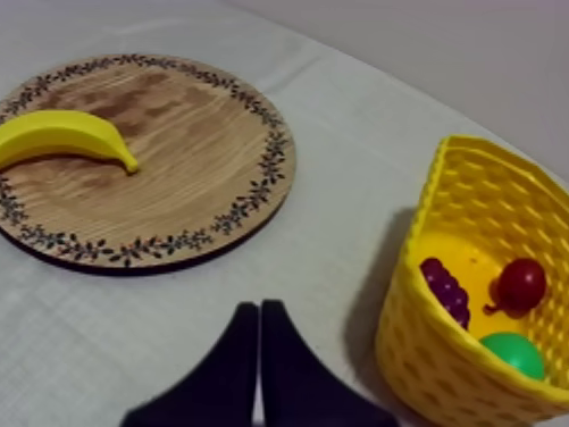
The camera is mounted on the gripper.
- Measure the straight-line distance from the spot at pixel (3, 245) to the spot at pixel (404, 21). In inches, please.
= 22.0
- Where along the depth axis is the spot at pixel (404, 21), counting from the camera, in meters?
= 0.565
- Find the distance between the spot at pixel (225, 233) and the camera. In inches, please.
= 12.7
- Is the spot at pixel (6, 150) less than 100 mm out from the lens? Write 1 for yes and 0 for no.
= 0
